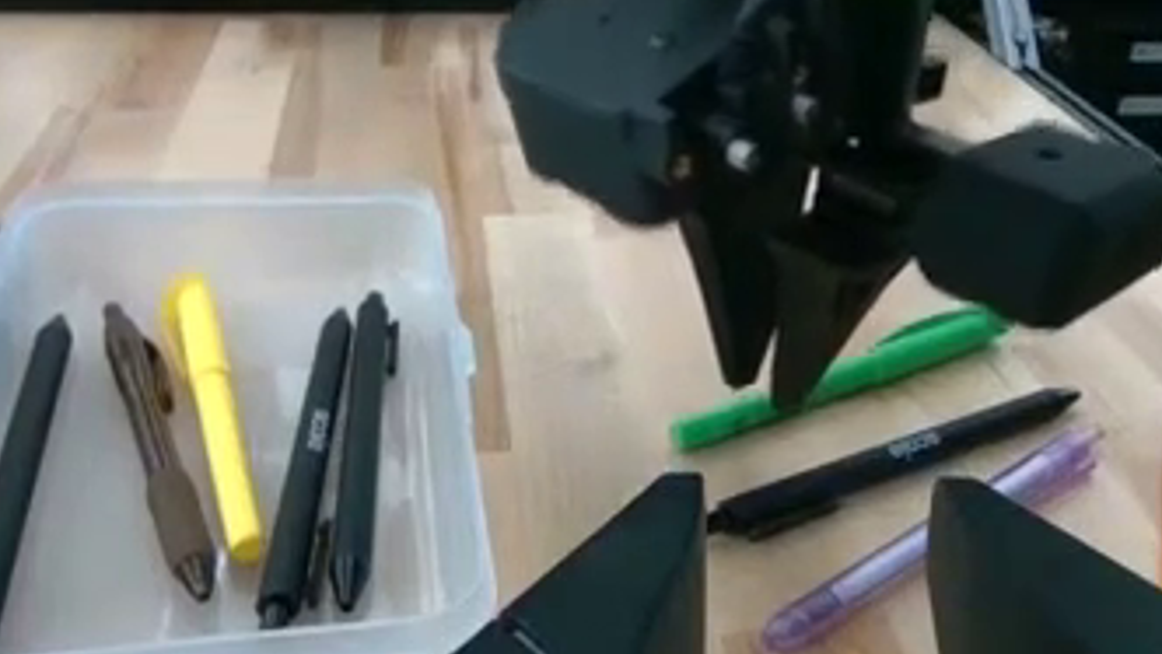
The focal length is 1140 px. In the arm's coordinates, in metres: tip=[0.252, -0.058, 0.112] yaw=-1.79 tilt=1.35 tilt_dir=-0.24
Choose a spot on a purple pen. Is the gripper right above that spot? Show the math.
Purple pen: pixel (1051, 470)
Spot straight below the gripper: below the picture
Offset right in the picture ≈ 0.100 m
Offset up in the picture ≈ 0.181 m
Picture right, in the arm's axes = (cos(yaw), sin(yaw)) = (cos(-1.79), sin(-1.79)) = (-0.217, -0.976)
Picture up, in the arm's axes = (-sin(yaw), cos(yaw)) = (0.976, -0.217)
Move = offset right × picture right + offset up × picture up = 0.100 × (-0.217, -0.976) + 0.181 × (0.976, -0.217) = (0.155, -0.137) m
New position = tip + move = (0.252, -0.058) + (0.155, -0.137) = (0.407, -0.195) m
Distance to move = √(0.155² + (-0.137)²) = 0.207 m
Lined up (within 0.02 m)? 0.207 ≥ 0.02, so no
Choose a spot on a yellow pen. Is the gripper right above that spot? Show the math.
Yellow pen: pixel (190, 309)
Spot straight below the gripper: below the picture
Offset right in the picture ≈ -0.168 m
Offset up in the picture ≈ 0.220 m
Picture right, in the arm's axes = (cos(yaw), sin(yaw)) = (cos(-1.79), sin(-1.79)) = (-0.217, -0.976)
Picture up, in the arm's axes = (-sin(yaw), cos(yaw)) = (0.976, -0.217)
Move = offset right × picture right + offset up × picture up = -0.168 × (-0.217, -0.976) + 0.220 × (0.976, -0.217) = (0.251, 0.116) m
New position = tip + move = (0.252, -0.058) + (0.251, 0.116) = (0.503, 0.058) m
Distance to move = √(0.251² + 0.116²) = 0.277 m
Lined up (within 0.02 m)? 0.277 ≥ 0.02, so no
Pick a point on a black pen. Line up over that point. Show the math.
Black pen: pixel (796, 501)
Spot straight below the gripper: below the picture
Offset right in the picture ≈ 0.024 m
Offset up in the picture ≈ 0.171 m
Picture right, in the arm's axes = (cos(yaw), sin(yaw)) = (cos(-1.79), sin(-1.79)) = (-0.217, -0.976)
Picture up, in the arm's axes = (-sin(yaw), cos(yaw)) = (0.976, -0.217)
Move = offset right × picture right + offset up × picture up = 0.024 × (-0.217, -0.976) + 0.171 × (0.976, -0.217) = (0.162, -0.061) m
New position = tip + move = (0.252, -0.058) + (0.162, -0.061) = (0.414, -0.119) m
Distance to move = √(0.162² + (-0.061)²) = 0.173 m
Lined up already (within 0.02 m)? 0.173 ≥ 0.02, so no
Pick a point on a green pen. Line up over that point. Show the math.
Green pen: pixel (922, 347)
Spot straight below the gripper: below the picture
Offset right in the picture ≈ 0.073 m
Offset up in the picture ≈ 0.255 m
Picture right, in the arm's axes = (cos(yaw), sin(yaw)) = (cos(-1.79), sin(-1.79)) = (-0.217, -0.976)
Picture up, in the arm's axes = (-sin(yaw), cos(yaw)) = (0.976, -0.217)
Move = offset right × picture right + offset up × picture up = 0.073 × (-0.217, -0.976) + 0.255 × (0.976, -0.217) = (0.233, -0.127) m
New position = tip + move = (0.252, -0.058) + (0.233, -0.127) = (0.485, -0.185) m
Distance to move = √(0.233² + (-0.127)²) = 0.265 m
Lined up already (within 0.02 m)? 0.265 ≥ 0.02, so no
